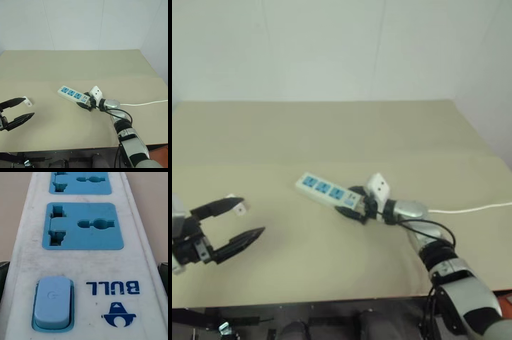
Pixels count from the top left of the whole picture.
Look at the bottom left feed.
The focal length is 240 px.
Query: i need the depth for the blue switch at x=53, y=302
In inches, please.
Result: About 2.7 inches.
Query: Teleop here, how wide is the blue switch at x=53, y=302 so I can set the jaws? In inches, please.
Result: Best guess: 0.4 inches.
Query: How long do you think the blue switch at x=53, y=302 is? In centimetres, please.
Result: around 1.6 centimetres
